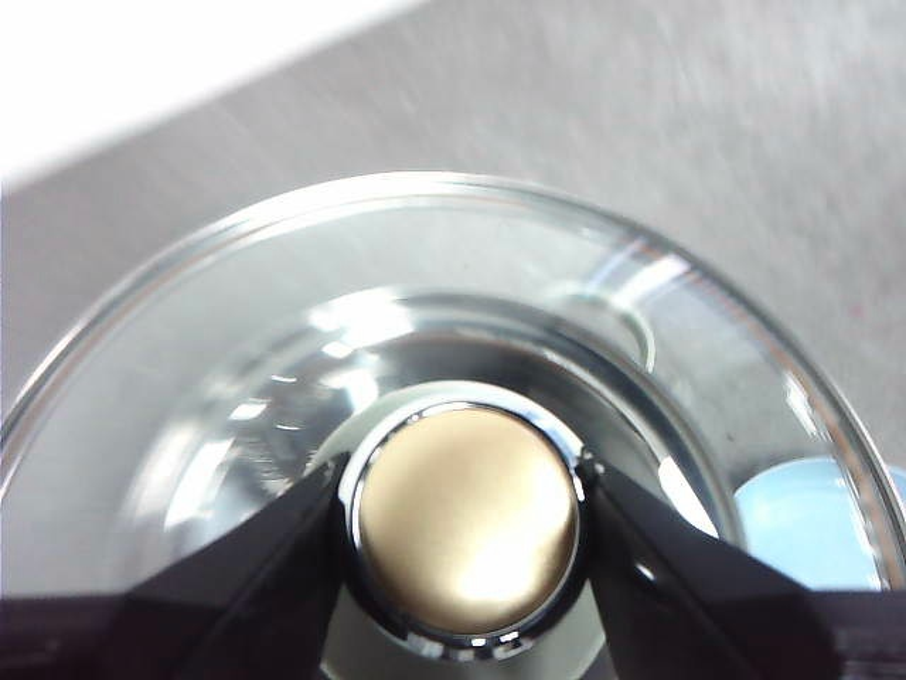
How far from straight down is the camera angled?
approx. 32°

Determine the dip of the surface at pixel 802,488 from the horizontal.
approx. 12°

